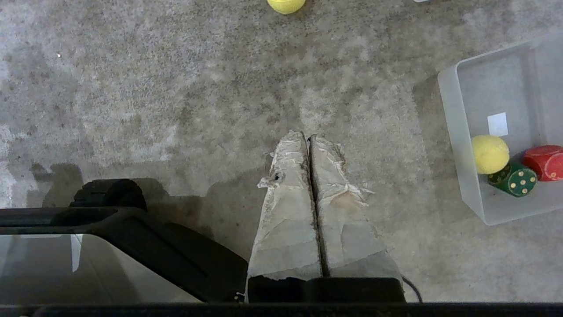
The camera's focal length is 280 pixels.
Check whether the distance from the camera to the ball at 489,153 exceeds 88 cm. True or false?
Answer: False.
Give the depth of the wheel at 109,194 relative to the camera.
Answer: 45.8 cm.
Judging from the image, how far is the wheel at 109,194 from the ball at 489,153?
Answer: 61.3 cm.
